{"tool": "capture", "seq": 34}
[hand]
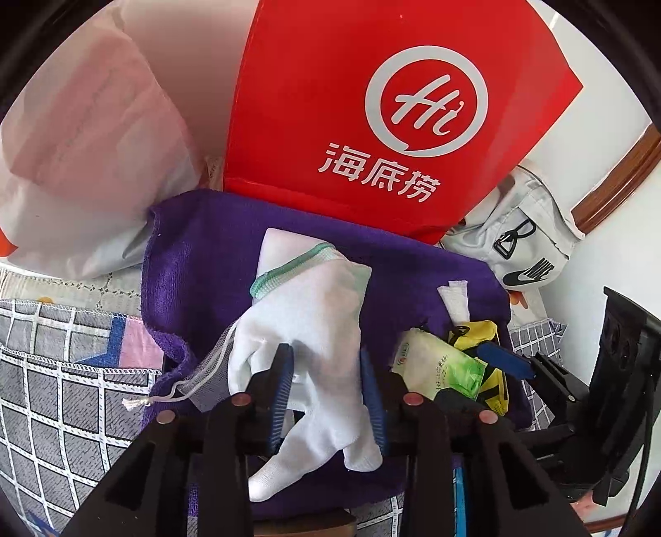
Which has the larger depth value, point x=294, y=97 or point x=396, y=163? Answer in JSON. {"value": "point x=396, y=163"}
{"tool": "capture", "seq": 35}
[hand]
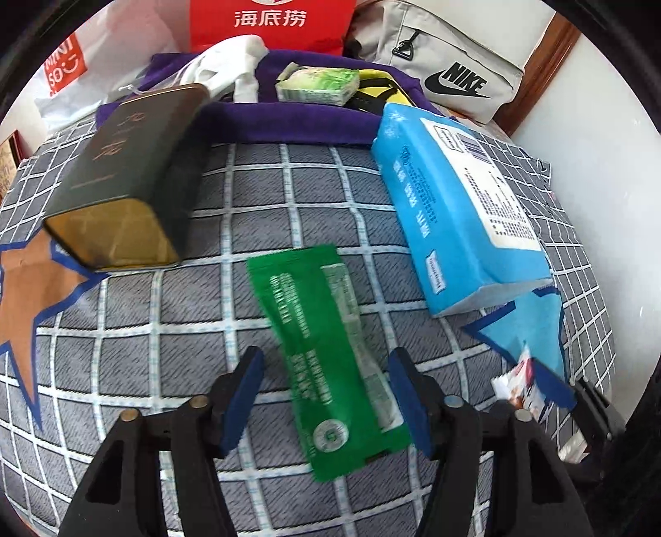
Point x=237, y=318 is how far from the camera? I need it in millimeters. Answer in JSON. {"value_mm": 126}
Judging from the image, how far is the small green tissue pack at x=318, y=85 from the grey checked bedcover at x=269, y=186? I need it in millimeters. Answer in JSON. {"value_mm": 125}
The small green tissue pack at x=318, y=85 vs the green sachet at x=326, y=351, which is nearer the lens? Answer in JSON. {"value": "green sachet"}
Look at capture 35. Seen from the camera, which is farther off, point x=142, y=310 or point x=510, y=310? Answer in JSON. {"value": "point x=510, y=310"}
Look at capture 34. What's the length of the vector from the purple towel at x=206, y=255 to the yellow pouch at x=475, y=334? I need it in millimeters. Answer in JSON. {"value_mm": 233}
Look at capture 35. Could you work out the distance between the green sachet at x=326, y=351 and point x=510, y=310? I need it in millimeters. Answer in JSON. {"value_mm": 154}
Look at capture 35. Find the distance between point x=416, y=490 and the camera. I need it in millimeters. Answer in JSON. {"value_mm": 104}
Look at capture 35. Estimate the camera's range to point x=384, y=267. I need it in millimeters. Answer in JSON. {"value_mm": 157}
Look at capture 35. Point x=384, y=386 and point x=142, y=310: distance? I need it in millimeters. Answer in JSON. {"value_mm": 140}
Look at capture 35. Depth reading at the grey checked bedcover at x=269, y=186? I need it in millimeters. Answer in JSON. {"value_mm": 165}
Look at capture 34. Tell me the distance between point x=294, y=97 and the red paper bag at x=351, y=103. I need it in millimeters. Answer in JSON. {"value_mm": 33}
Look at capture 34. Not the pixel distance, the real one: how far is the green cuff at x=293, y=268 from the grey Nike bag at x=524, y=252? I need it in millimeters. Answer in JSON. {"value_mm": 301}
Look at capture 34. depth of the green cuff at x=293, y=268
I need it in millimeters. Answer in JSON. {"value_mm": 161}
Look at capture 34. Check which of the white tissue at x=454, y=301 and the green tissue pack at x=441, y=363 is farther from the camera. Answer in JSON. {"value": "white tissue"}
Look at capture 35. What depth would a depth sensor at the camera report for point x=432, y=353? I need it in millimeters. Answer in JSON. {"value_mm": 138}
